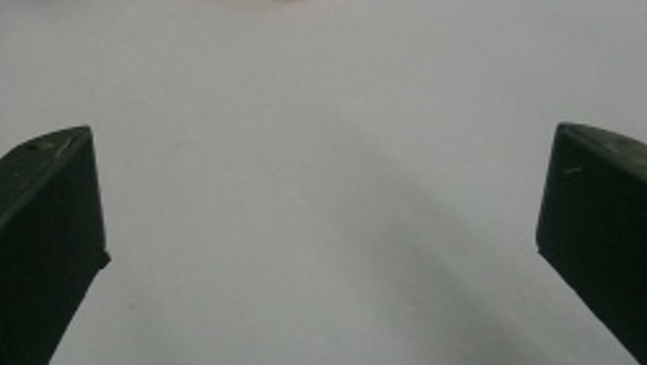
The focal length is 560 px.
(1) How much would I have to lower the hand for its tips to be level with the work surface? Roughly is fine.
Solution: About 5 cm
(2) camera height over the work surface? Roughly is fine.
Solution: About 15 cm
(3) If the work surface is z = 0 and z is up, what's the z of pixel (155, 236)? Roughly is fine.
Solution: About 0 cm
